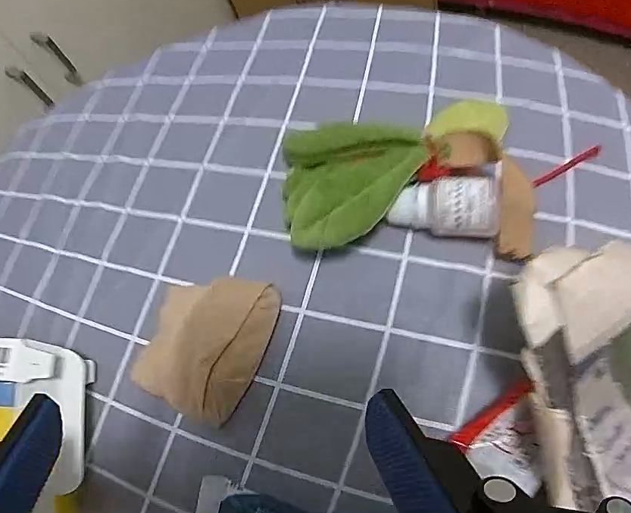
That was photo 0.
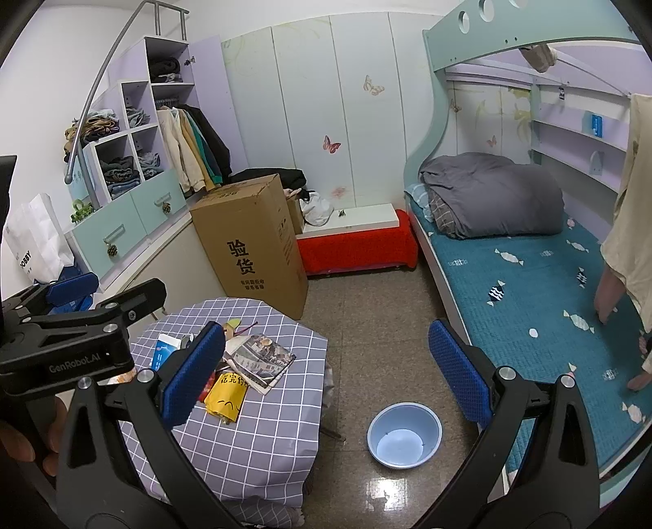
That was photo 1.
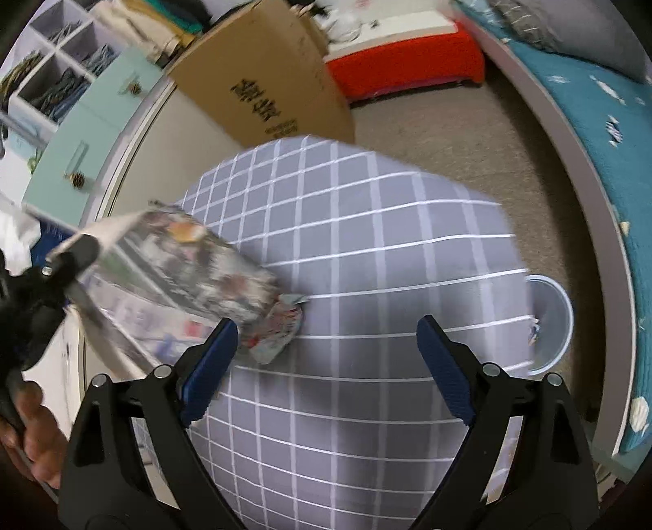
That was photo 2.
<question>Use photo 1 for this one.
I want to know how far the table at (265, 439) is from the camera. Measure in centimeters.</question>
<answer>32.8 cm</answer>
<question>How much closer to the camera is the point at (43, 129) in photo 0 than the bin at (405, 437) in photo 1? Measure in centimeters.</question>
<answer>48.4 cm</answer>
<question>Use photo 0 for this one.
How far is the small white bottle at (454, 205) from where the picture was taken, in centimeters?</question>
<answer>18.9 cm</answer>
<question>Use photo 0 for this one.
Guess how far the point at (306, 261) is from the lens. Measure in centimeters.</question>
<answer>21.6 cm</answer>
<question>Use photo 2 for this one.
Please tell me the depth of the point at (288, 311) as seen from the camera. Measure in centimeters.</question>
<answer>20.0 cm</answer>
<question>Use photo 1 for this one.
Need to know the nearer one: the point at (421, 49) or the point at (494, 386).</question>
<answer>the point at (494, 386)</answer>
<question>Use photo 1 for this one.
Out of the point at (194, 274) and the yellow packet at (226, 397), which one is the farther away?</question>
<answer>the point at (194, 274)</answer>
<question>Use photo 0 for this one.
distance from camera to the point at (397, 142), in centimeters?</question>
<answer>20.2 cm</answer>
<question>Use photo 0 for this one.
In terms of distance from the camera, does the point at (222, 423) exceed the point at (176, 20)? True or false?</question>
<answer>false</answer>
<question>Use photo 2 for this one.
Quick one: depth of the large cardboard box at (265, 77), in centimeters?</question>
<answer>72.1 cm</answer>
